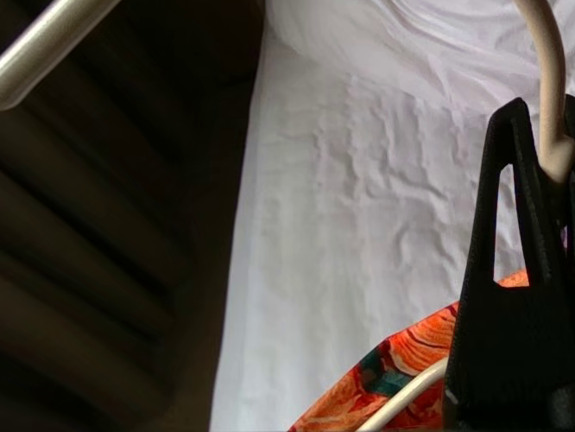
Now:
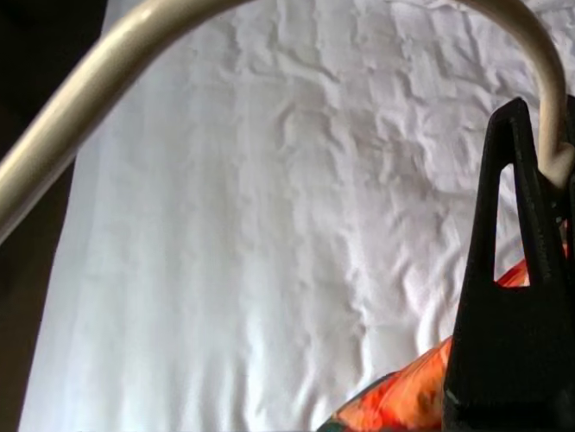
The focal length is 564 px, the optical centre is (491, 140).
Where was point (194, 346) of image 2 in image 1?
out of view
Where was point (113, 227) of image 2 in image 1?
[261, 352]
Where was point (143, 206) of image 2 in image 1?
[285, 331]
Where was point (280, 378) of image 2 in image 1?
out of view
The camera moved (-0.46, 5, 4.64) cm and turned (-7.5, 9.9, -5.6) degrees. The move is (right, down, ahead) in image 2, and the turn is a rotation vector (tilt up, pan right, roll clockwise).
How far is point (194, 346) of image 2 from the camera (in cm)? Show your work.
Match in image 1: out of view, so can't triangulate
Estimated depth ≈ 64.7 cm
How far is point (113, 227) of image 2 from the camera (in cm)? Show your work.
Match in image 1: (261, 352)
Lens distortion: small
Corrected for the turn = (261, 352) rotated by (7.5, -9.9, 5.6) degrees = (132, 258)
Shift in y = 258 - 227 = 31 px
Pixels from centre = 258 - 140 = 118 px
Depth = (focal length * move down - pixels from centre * move ahead) / shift = (564 * 5 - 118 * 4.64) / 31 = (2820 - 547.52) / 31 = 2272.48 / 31 = 73.3 cm
